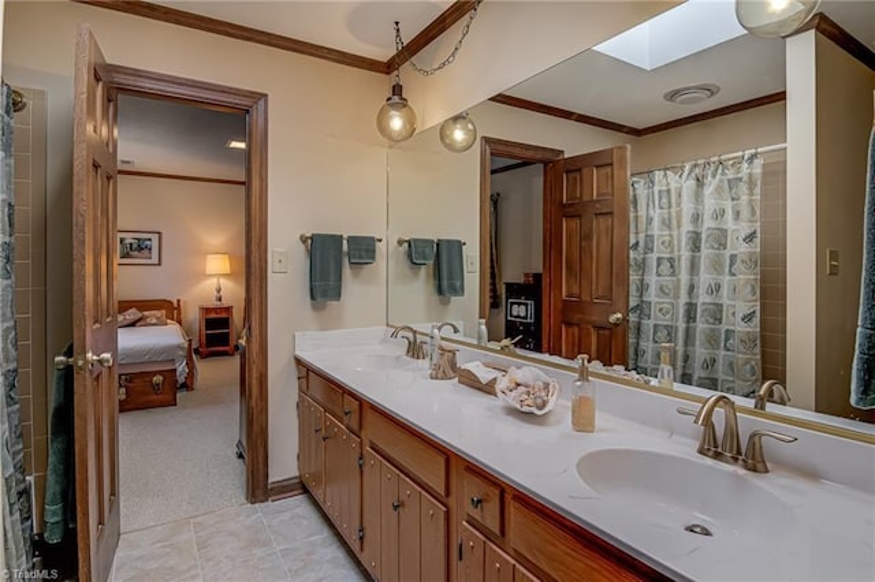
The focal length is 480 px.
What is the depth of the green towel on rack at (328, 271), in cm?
268.0
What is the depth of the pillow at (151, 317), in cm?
567.8
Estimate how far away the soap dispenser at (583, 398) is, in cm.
138.8
